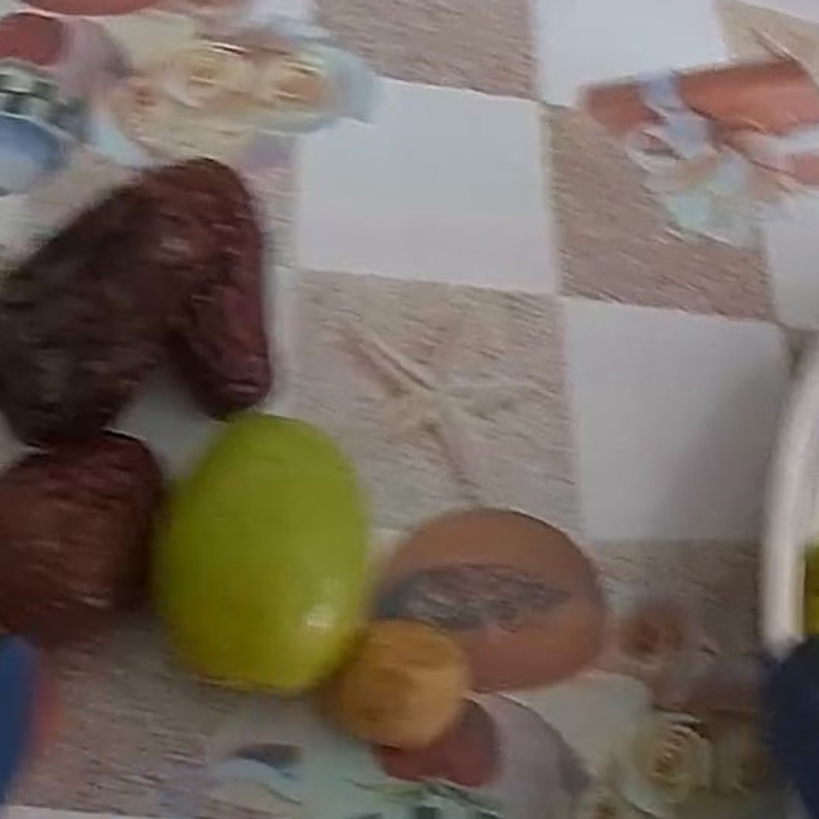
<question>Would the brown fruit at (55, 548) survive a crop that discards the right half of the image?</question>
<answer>yes</answer>
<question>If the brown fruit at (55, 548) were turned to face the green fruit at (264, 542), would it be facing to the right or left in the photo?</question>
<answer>right</answer>
